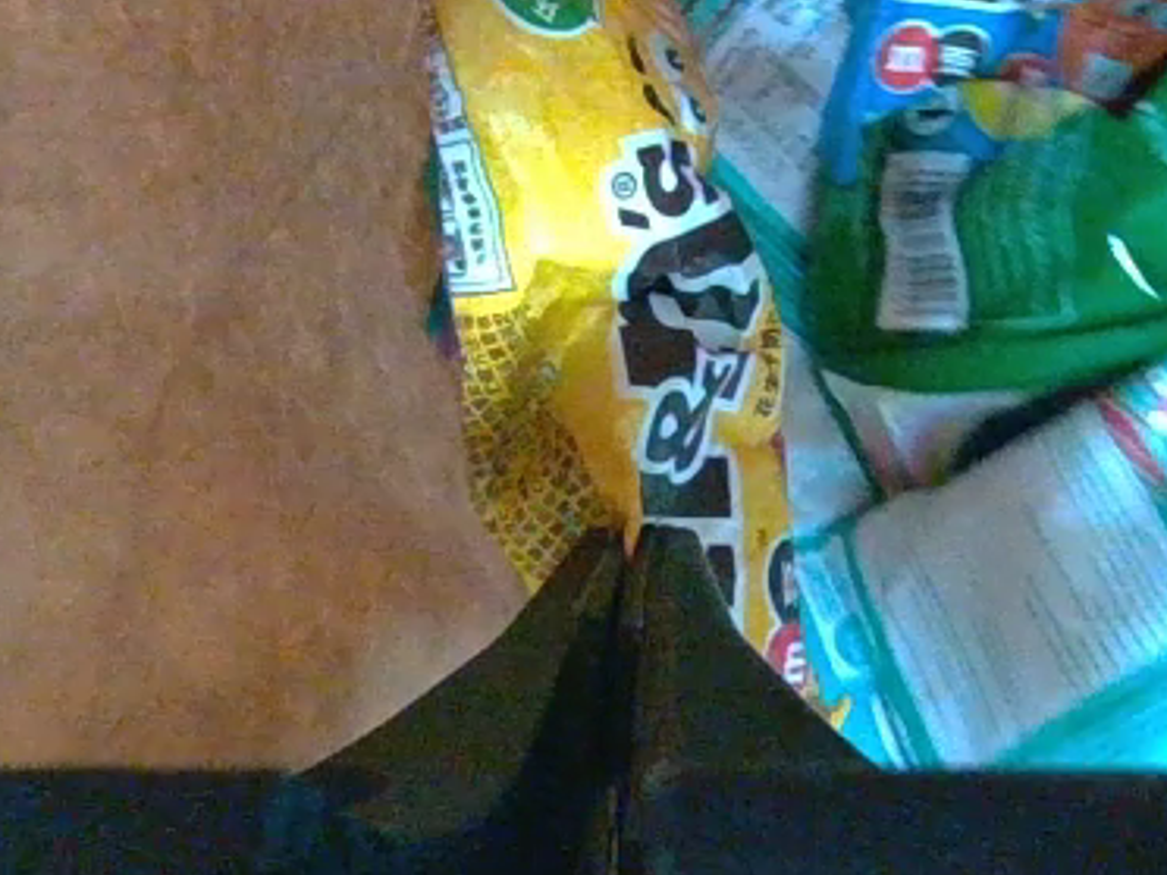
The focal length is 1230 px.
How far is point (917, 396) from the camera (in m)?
0.236
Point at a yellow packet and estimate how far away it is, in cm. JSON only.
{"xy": [622, 340], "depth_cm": 14.4}
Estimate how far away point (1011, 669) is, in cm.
21.4
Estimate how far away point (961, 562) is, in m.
0.227
